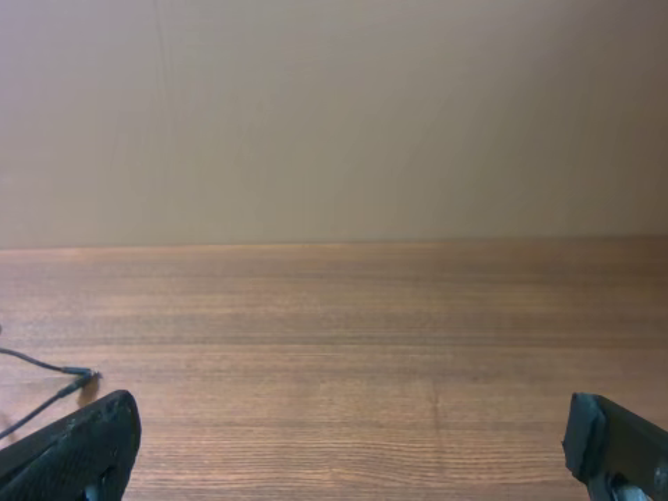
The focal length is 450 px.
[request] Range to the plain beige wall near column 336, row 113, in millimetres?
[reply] ~566 millimetres
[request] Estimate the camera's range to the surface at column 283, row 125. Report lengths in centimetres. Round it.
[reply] ~57 centimetres
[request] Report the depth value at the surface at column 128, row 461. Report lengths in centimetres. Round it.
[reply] ~9 centimetres
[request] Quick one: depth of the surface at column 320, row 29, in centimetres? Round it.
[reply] ~52 centimetres
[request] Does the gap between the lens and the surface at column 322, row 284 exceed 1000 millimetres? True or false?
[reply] false
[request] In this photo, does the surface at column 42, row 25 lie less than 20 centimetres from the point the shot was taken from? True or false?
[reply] false
